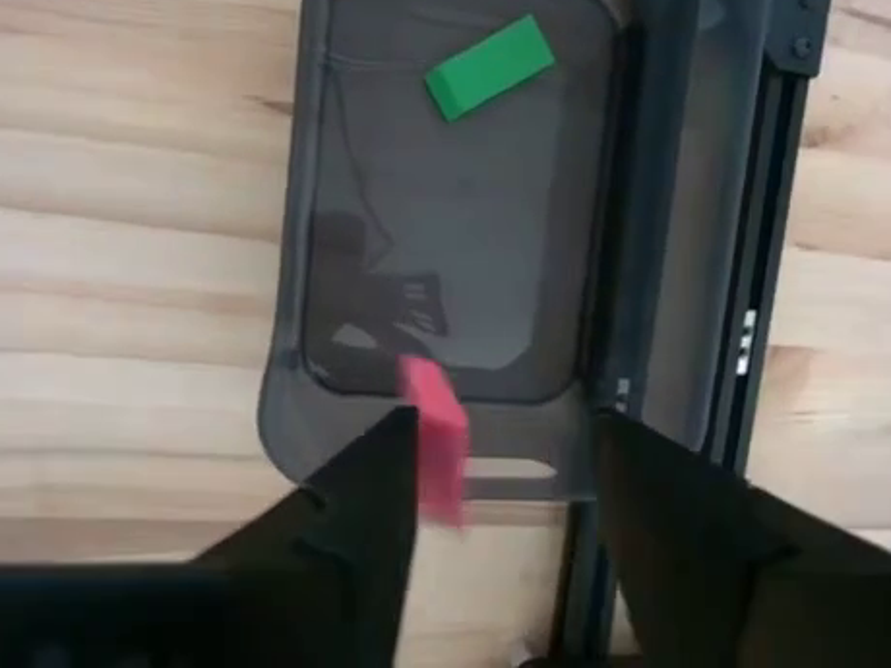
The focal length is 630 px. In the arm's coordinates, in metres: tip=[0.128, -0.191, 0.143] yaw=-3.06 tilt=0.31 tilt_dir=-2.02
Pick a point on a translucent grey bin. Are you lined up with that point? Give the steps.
Translucent grey bin: pixel (417, 223)
Where the gripper would land: (419, 336)
Error right in the picture ≈ -0.001 m
Error up in the picture ≈ 0.045 m
Picture right, in the arm's axes = (cos(yaw), sin(yaw)) = (cos(-3.06), sin(-3.06)) = (-0.997, -0.082)
Picture up, in the arm's axes = (-sin(yaw), cos(yaw)) = (0.082, -0.997)
Move = error right × picture right + error up × picture up = -0.001 × (-0.997, -0.082) + 0.045 × (0.082, -0.997) = (0.005, -0.045) m
Goal = tip + move = (0.128, -0.191) + (0.005, -0.045) = (0.133, -0.236) m
Length of the move = √(0.005² + (-0.045)²) = 0.045 m
Lined up (within 0.02 m)? 0.045 ≥ 0.02, so no
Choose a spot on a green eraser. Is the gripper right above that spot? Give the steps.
Green eraser: pixel (489, 66)
Where the gripper would land: (419, 336)
Error right in the picture ≈ 0.026 m
Error up in the picture ≈ 0.106 m
Picture right, in the arm's axes = (cos(yaw), sin(yaw)) = (cos(-3.06), sin(-3.06)) = (-0.997, -0.082)
Picture up, in the arm's axes = (-sin(yaw), cos(yaw)) = (0.082, -0.997)
Move = error right × picture right + error up × picture up = 0.026 × (-0.997, -0.082) + 0.106 × (0.082, -0.997) = (-0.017, -0.108) m
Goal = tip + move = (0.128, -0.191) + (-0.017, -0.108) = (0.111, -0.299) m
Length of the move = √((-0.017)² + (-0.108)²) = 0.109 m
Lined up (within 0.02 m)? 0.109 ≥ 0.02, so no
